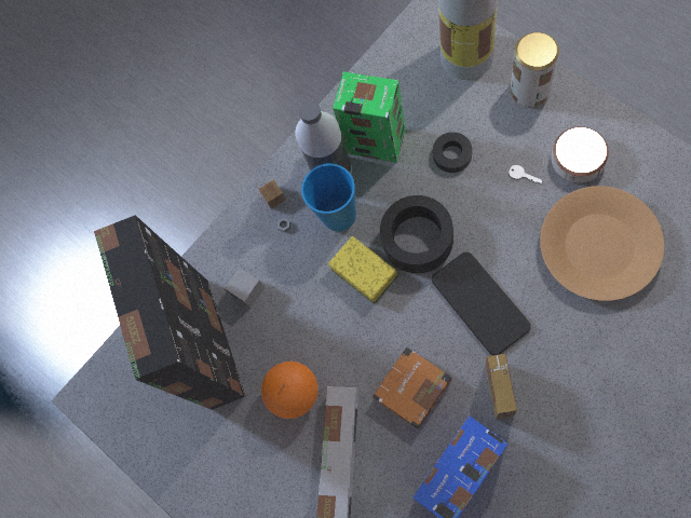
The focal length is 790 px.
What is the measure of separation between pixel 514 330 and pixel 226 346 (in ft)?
1.425

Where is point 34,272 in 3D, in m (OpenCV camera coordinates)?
(-0.872, 0.038, 2.241)

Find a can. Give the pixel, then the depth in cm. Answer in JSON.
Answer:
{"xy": [533, 69], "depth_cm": 116.4}

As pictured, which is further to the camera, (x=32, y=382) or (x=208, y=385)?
(x=32, y=382)

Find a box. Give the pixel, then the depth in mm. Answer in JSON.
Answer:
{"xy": [370, 116], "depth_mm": 1140}

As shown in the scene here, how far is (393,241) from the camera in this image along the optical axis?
3.897 ft

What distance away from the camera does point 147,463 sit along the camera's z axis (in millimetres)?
1186

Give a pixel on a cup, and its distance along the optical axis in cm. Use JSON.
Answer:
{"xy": [330, 195], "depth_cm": 125.2}

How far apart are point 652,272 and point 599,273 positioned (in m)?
0.076

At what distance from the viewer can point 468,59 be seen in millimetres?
1247

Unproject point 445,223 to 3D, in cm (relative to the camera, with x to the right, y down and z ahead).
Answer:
(15.1, -5.3, 118.5)

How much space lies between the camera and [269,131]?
2275 mm

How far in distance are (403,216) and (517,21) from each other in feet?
4.234

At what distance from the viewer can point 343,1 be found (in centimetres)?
237.4

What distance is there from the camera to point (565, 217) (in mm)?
1200

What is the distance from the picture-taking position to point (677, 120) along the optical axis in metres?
2.115

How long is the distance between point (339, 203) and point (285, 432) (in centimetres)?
36.8

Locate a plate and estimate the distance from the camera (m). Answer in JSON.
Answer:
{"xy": [601, 243], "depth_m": 1.187}

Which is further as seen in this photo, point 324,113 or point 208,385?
point 324,113

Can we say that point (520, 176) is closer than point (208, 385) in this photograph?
No

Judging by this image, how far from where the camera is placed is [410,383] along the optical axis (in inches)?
44.93
